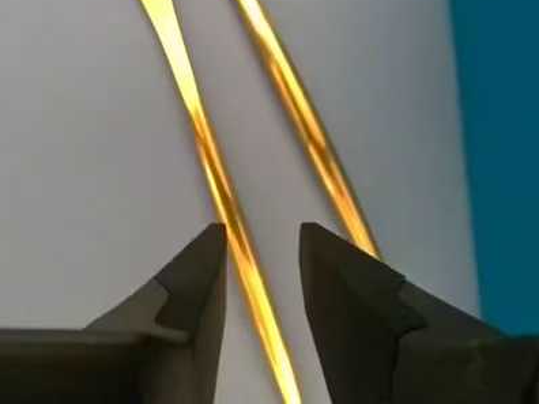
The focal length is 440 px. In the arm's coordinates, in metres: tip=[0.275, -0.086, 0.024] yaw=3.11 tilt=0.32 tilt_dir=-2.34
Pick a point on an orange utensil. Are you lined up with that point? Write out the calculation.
Orange utensil: pixel (199, 124)
Where the gripper would land: (230, 212)
Error right in the picture ≈ -0.010 m
Error up in the picture ≈ 0.028 m
Picture right, in the arm's axes = (cos(yaw), sin(yaw)) = (cos(3.11), sin(3.11)) = (-1.000, 0.032)
Picture up, in the arm's axes = (-sin(yaw), cos(yaw)) = (-0.032, -1.000)
Move = error right × picture right + error up × picture up = -0.010 × (-1.000, 0.032) + 0.028 × (-0.032, -1.000) = (0.009, -0.028) m
New position = tip + move = (0.275, -0.086) + (0.009, -0.028) = (0.284, -0.114) m
Distance to move = √(0.009² + (-0.028)²) = 0.029 m
Lined up (within 0.02 m)? 0.029 ≥ 0.02, so no
